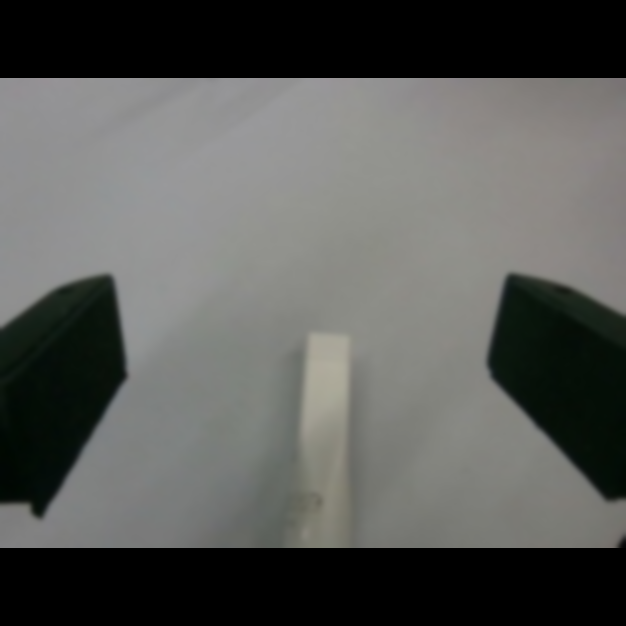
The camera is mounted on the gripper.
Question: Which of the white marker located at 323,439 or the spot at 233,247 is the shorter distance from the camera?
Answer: That would be the white marker located at 323,439.

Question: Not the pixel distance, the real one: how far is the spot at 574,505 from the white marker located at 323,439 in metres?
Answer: approx 0.102 meters

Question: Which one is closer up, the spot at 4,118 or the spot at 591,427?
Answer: Should be the spot at 591,427.

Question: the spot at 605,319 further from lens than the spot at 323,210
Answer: No.

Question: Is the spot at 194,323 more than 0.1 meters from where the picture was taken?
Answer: Yes.

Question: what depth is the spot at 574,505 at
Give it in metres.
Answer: It's roughly 0.173 meters from the lens.

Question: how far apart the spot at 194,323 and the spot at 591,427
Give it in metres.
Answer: Looks like 0.163 meters.

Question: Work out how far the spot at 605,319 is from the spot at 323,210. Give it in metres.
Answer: Close to 0.173 meters.

